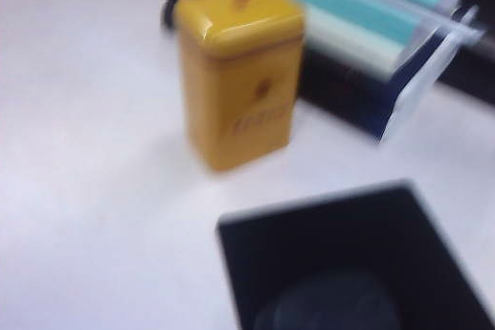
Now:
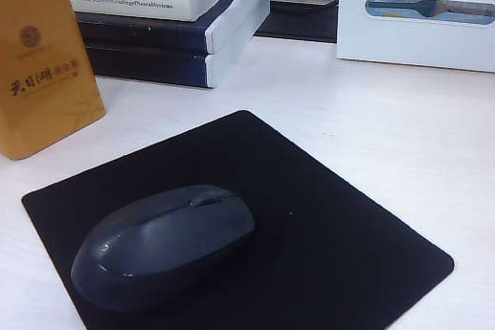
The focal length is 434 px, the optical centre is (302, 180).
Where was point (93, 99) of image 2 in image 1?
[285, 132]
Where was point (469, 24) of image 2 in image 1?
out of view
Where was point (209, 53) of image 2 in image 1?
[394, 111]
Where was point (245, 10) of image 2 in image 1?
[440, 60]
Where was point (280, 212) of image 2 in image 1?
[420, 319]
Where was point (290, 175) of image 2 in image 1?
[438, 278]
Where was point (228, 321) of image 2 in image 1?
out of view
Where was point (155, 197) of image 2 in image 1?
[328, 281]
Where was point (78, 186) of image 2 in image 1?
[260, 221]
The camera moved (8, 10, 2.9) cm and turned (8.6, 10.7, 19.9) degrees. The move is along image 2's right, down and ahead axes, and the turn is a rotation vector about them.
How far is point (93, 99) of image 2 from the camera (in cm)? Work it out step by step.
In image 1: (285, 132)
Lens distortion: small
Corrected for the turn = (285, 132) rotated by (-8.6, -10.7, -19.9) degrees = (199, 219)
Shift in y = 219 - 99 = 120 px
Pixels from centre = 219 - 180 = 39 px
Depth = (focal length × move down - pixels from centre × move ahead) / shift = (434 × 10 - 39 × 2.9) / 120 = (4340 - 113.1) / 120 = 4226.9 / 120 = 35.2 cm
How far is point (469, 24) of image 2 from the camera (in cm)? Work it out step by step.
In image 1: out of view, so can't triangulate
Estimated depth ≈ 41.2 cm
